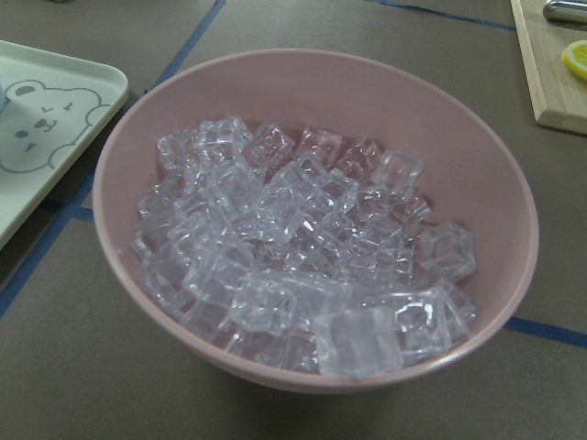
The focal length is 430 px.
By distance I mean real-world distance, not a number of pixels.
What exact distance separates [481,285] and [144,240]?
166 mm

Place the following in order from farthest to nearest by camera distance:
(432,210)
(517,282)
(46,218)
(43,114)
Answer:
(43,114) > (46,218) > (432,210) > (517,282)

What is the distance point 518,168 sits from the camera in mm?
220

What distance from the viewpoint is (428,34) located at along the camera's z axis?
47.7 centimetres

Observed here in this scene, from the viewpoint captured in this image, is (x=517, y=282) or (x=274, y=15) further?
(x=274, y=15)

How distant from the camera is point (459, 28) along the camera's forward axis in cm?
49.1

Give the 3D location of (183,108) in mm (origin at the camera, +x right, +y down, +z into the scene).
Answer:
(-61, -63, 238)

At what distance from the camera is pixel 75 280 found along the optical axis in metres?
0.261

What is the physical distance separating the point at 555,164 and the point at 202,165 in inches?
11.93

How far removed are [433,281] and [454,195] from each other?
0.056m

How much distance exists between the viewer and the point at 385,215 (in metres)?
0.241

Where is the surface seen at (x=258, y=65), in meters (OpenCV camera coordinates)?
(-0.021, -0.093, 0.253)

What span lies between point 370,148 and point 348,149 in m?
0.014

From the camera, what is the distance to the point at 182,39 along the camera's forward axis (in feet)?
1.404

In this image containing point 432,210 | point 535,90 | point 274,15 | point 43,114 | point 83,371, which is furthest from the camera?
point 274,15

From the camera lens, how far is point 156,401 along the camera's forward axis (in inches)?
8.82

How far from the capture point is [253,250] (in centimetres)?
21.3

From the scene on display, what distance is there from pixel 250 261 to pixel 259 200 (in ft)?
0.132

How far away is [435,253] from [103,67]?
0.315 metres

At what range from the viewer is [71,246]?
0.275m

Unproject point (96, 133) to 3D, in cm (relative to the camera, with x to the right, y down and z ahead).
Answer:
(-15.2, -6.9, 32.8)

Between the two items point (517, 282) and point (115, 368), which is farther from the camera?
point (115, 368)

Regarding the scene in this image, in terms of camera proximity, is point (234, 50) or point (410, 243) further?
point (234, 50)
